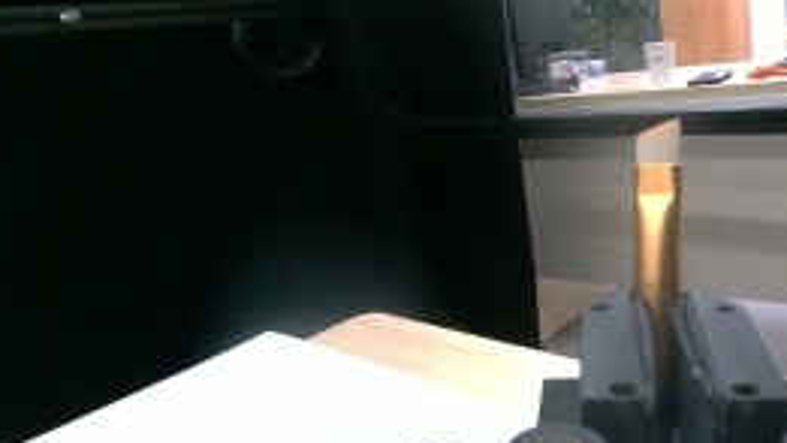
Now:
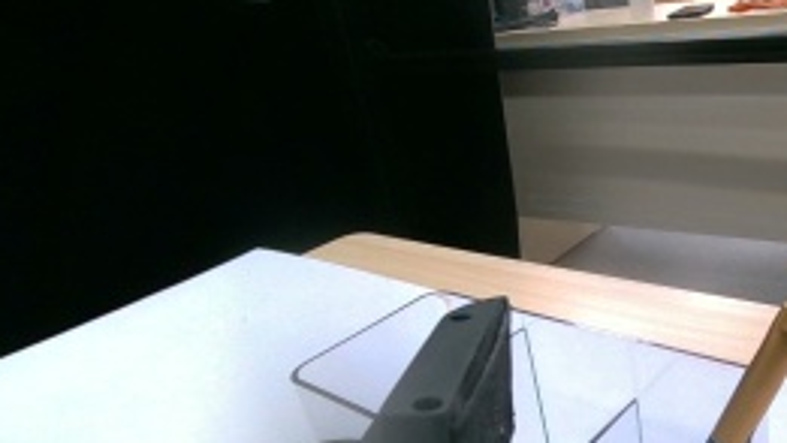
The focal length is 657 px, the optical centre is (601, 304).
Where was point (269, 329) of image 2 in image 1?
[269, 428]
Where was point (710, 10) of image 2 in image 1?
[728, 76]
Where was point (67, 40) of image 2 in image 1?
[105, 114]
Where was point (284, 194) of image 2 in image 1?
[307, 257]
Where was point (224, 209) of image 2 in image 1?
[247, 272]
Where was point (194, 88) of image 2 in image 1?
[223, 156]
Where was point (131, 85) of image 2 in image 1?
[162, 155]
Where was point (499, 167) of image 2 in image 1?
[518, 231]
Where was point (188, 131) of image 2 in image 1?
[215, 197]
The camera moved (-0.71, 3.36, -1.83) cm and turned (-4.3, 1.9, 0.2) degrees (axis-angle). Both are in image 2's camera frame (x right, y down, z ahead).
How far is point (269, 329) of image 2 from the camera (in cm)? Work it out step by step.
In image 1: (269, 428)
Lens distortion: small
Corrected for the turn = (269, 428) rotated by (4.3, -1.9, -0.2) degrees = (246, 380)
Shift in y = 380 − 329 = 51 px
Pixels from centre = 380 − 304 = 76 px
Depth = (focal length × move down − pixels from centre × move ahead) ÷ shift = (657 × 3.36 − 76 × (-1.83)) ÷ 51 = (2207.52 − (-139.08)) ÷ 51 = 2346.6 ÷ 51 = 46.0 cm
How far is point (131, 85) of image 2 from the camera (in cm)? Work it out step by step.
In image 1: (162, 155)
Lens distortion: small
Corrected for the turn = (162, 155) rotated by (4.3, -1.9, -0.2) degrees = (120, 100)
Shift in y = 100 − 85 = 15 px
Pixels from centre = 100 − 304 = -204 px
Depth = (focal length × move down − pixels from centre × move ahead) ÷ shift = (657 × 3.36 − (-204) × (-1.83)) ÷ 15 = (2207.52 − 373.32) ÷ 15 = 1834.2 ÷ 15 = 122.3 cm
